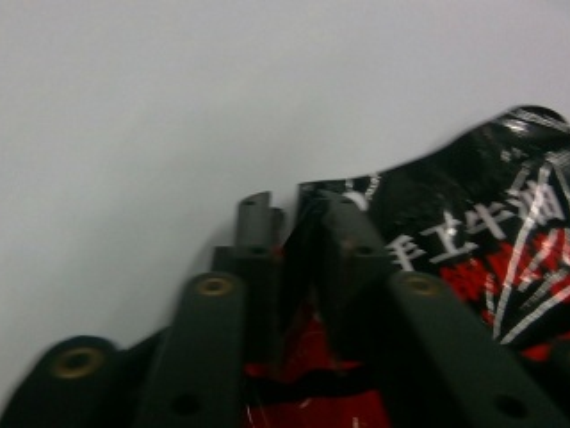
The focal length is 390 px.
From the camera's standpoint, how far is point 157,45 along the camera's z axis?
0.486 feet

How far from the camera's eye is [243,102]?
137 millimetres

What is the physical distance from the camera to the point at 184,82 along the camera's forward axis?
0.140 metres

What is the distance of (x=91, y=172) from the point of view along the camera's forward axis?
0.404 ft

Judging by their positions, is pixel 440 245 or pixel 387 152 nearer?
pixel 440 245

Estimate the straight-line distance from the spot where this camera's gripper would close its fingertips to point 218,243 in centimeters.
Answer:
2.2

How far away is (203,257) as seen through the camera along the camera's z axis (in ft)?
0.370

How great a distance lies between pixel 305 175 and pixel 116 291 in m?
0.067

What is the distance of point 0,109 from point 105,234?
0.223 ft

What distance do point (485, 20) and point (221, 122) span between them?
114mm

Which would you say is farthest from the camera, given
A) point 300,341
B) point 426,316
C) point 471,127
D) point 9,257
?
point 471,127

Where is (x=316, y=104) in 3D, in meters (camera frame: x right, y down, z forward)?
(0.011, -0.039, 0.138)

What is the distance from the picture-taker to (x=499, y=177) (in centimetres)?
10.7

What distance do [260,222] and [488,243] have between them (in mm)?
57

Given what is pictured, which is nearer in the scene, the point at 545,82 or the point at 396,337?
the point at 396,337

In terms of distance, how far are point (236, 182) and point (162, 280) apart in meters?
0.038

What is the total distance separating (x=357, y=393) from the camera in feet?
0.274

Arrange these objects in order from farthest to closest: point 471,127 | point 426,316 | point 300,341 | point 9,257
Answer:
point 471,127 → point 9,257 → point 300,341 → point 426,316

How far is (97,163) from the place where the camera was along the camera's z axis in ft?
0.409

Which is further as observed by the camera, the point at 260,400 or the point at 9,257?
the point at 9,257

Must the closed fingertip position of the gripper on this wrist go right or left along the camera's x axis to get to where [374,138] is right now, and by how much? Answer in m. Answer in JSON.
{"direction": "right", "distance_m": 0.029}

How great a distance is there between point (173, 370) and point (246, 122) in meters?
0.098

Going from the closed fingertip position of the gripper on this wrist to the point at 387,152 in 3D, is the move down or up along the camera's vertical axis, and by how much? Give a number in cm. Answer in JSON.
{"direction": "up", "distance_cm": 2.8}

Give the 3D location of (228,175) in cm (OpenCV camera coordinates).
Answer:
(-1.8, -1.2, 12.5)

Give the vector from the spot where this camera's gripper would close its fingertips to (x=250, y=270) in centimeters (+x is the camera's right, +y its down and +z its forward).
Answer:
(-0.8, 0.3, -4.0)

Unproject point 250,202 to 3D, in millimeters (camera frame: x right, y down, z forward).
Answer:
(-9, -3, 96)

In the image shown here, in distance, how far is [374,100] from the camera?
140 mm
